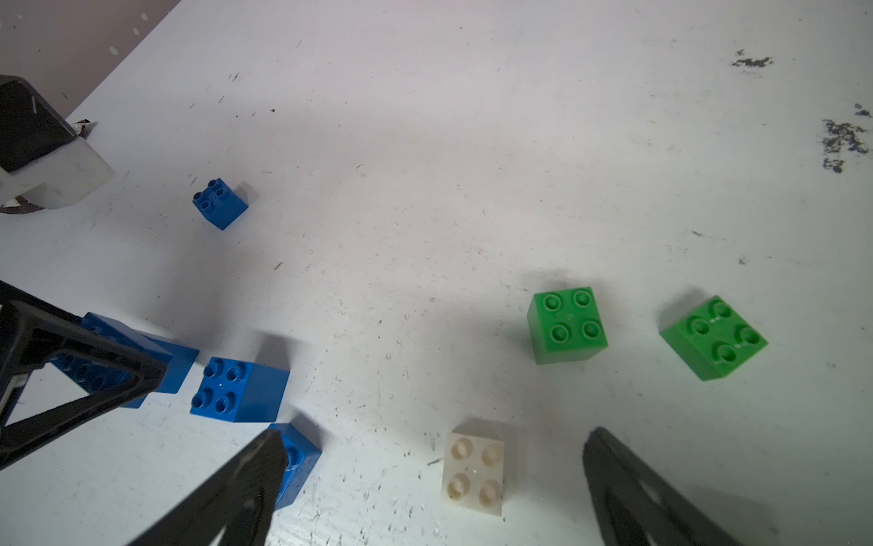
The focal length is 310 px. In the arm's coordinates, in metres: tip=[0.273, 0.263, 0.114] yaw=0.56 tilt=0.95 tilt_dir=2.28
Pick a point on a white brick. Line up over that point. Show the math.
White brick: pixel (474, 473)
Spot straight below the gripper: (464, 441)
Gap right in the picture ≈ 0.005 m
Gap up in the picture ≈ -0.013 m
Picture right, in the arm's axes = (cos(yaw), sin(yaw)) = (cos(0.56), sin(0.56)) = (0.847, 0.531)
Picture up, in the arm's axes = (-sin(yaw), cos(yaw)) = (-0.531, 0.847)
Move = gap right · picture right + gap up · picture up = 0.005 · (0.847, 0.531) + (-0.013) · (-0.531, 0.847) = (0.011, -0.008) m
Target = tip + move = (0.273, 0.263) + (0.011, -0.008) = (0.284, 0.255) m
Length of the move = √(0.011² + (-0.008)²) = 0.014 m
Already lined up (within 0.02 m)? 0.014 < 0.02, so yes
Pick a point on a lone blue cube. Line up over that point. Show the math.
Lone blue cube: pixel (219, 204)
Spot straight below the gripper: (464, 441)
Gap right in the picture ≈ -0.214 m
Gap up in the picture ≈ 0.173 m
Picture right, in the arm's axes = (cos(yaw), sin(yaw)) = (cos(0.56), sin(0.56)) = (0.847, 0.531)
Picture up, in the arm's axes = (-sin(yaw), cos(yaw)) = (-0.531, 0.847)
Move = gap right · picture right + gap up · picture up = -0.214 · (0.847, 0.531) + 0.173 · (-0.531, 0.847) = (-0.273, 0.033) m
Target = tip + move = (0.273, 0.263) + (-0.273, 0.033) = (0.000, 0.296) m
Length of the move = √((-0.273)² + 0.033²) = 0.275 m
Already lined up (within 0.02 m)? 0.275 ≥ 0.02, so no
